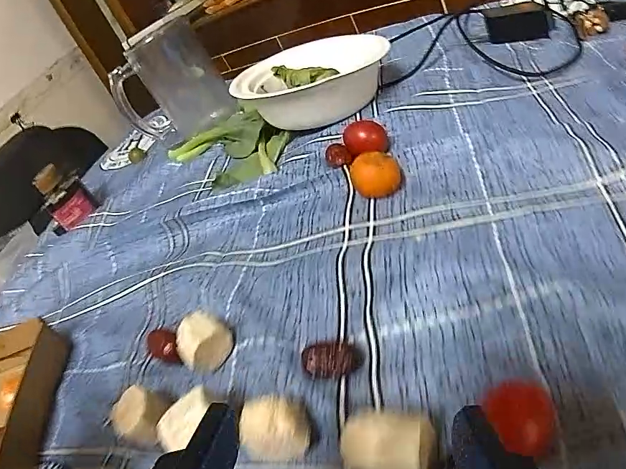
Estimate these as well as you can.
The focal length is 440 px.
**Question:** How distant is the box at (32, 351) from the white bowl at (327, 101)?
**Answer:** 31 centimetres

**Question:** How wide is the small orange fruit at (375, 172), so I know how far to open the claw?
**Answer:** 3 centimetres

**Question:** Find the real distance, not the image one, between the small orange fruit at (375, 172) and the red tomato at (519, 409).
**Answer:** 18 centimetres

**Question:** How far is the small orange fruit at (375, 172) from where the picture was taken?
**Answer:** 27 centimetres

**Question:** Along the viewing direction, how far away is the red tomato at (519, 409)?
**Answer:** 14 centimetres

